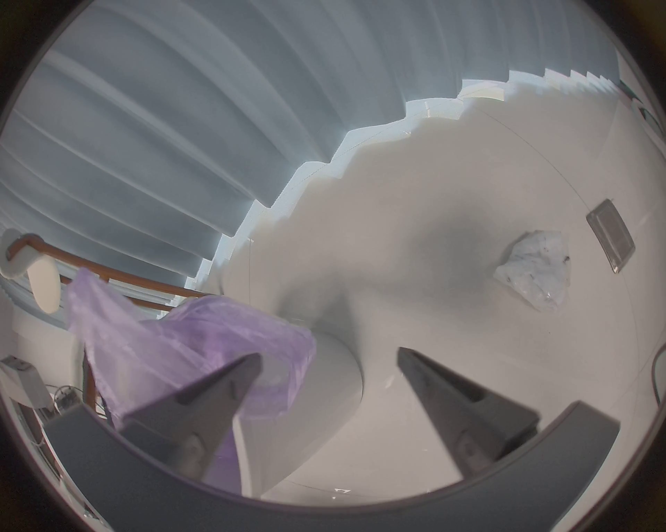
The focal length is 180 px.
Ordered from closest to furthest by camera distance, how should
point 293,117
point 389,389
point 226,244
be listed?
1. point 389,389
2. point 293,117
3. point 226,244

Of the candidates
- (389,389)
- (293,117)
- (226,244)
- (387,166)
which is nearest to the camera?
(389,389)

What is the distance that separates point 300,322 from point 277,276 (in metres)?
0.129

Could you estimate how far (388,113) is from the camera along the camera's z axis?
327mm

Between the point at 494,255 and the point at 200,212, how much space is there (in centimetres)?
67.8

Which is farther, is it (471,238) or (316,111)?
(316,111)

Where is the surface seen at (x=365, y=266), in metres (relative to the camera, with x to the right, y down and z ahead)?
(0.058, 0.000, 0.314)

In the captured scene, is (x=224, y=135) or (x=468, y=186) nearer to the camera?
(x=468, y=186)

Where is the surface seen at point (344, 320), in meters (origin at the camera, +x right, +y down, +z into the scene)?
(0.022, 0.093, 0.303)

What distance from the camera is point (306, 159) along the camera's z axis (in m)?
0.432

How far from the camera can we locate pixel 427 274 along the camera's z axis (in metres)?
0.254

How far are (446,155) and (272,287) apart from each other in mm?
487

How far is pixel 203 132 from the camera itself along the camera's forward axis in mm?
275

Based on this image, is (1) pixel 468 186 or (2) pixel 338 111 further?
(2) pixel 338 111

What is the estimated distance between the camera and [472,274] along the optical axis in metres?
0.217

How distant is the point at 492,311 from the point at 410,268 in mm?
137

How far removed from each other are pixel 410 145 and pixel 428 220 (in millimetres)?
205

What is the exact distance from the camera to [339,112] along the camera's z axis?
1.137 feet

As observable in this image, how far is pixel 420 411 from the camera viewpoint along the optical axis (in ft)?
0.655

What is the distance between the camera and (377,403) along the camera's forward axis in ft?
0.747

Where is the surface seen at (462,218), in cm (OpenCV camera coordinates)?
(21.1, -7.8, 24.6)

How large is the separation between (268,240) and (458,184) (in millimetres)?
475

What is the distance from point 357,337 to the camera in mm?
281
